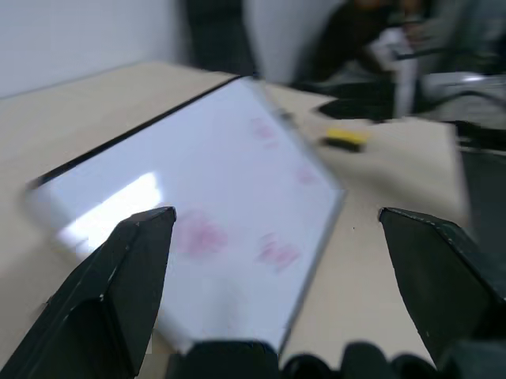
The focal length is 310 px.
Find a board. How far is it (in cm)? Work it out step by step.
Pixel: (198, 214)
Endpoints: (129, 133), (294, 317)
Apparent span = sqrt((294 - 129)^2 + (317 - 133)^2) = 247 px
Real span ≈ 16.8 cm
Distance from the camera = focal length * real span / apparent span = 310 * 16.8 / 247 = 21.1 cm
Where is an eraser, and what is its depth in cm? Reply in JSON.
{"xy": [344, 136], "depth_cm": 49.9}
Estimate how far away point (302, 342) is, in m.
0.217
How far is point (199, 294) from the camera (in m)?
0.181
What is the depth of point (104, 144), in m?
0.180
